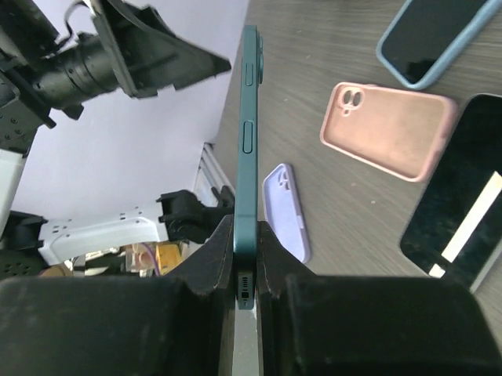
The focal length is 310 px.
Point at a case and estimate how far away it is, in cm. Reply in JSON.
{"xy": [396, 131], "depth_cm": 29.8}
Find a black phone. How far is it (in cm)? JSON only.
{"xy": [452, 235], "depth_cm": 23.7}
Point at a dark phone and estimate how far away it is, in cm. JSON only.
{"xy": [429, 23], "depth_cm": 26.1}
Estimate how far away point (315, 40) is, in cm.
42.5
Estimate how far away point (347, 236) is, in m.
0.349
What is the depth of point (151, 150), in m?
0.802
